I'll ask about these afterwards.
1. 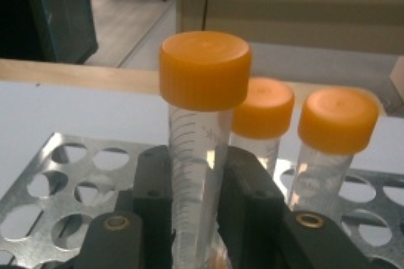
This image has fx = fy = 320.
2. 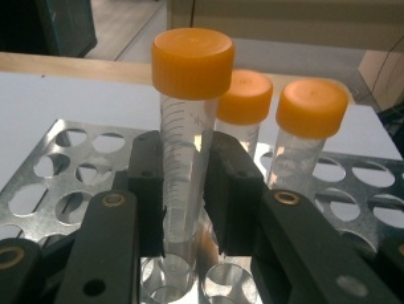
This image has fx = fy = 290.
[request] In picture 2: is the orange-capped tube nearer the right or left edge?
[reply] right
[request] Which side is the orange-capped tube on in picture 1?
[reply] right
